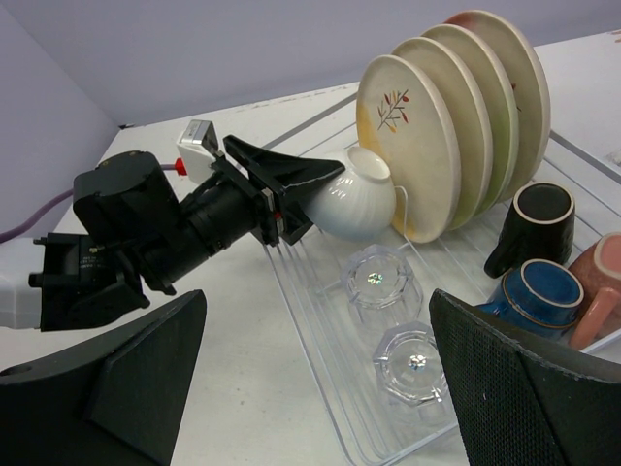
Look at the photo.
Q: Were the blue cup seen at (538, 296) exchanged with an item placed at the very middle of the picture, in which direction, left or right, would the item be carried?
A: right
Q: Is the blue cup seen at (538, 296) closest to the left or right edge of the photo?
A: right
